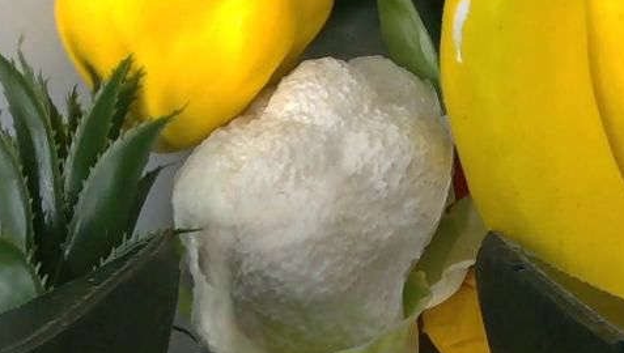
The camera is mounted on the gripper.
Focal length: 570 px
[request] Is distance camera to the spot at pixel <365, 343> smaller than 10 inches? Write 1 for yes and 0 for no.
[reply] 1
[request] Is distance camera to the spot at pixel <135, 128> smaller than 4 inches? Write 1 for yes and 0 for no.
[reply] 0
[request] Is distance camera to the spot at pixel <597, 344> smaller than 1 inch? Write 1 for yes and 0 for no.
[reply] 0
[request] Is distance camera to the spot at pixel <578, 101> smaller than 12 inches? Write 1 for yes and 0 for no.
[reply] 1
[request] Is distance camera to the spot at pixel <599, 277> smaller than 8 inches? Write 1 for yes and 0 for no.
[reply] 1
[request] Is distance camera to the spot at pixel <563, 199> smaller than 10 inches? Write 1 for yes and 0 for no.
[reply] 1
